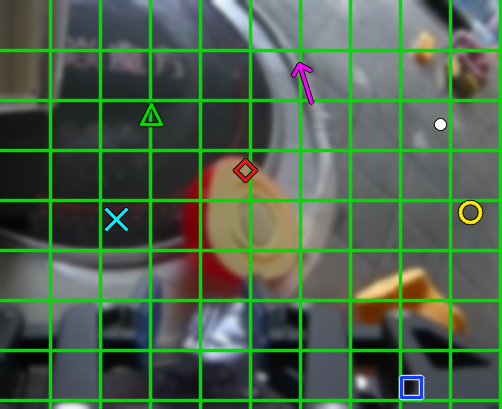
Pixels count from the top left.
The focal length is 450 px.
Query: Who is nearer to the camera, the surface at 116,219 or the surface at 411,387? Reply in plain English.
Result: That would be the surface at 411,387.
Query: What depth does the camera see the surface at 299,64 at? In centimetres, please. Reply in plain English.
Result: I'd say 30.4 centimeters.
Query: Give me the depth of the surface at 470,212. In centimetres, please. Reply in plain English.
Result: I'd estimate 32.8 centimeters.
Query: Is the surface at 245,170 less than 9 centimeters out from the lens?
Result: no
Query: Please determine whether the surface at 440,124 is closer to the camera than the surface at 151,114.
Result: no
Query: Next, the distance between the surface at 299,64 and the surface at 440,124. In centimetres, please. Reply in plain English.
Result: Roughly 15.5 centimeters in a straight line.
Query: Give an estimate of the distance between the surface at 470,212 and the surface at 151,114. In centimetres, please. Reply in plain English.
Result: My estimate is 25.6 centimeters.
